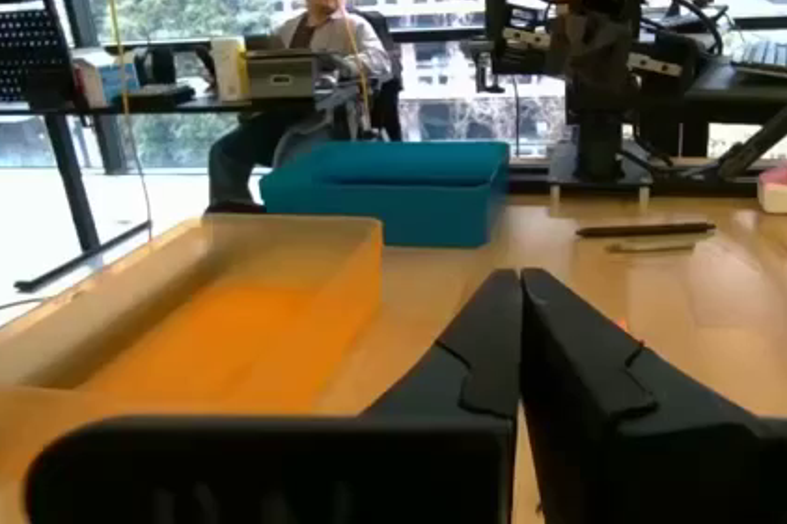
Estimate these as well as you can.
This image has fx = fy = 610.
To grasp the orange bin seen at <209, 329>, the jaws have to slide left.
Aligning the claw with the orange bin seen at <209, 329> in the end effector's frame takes 21.8 cm to the left and 21.1 cm down.
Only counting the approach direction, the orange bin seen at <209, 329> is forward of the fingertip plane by 32.3 cm.
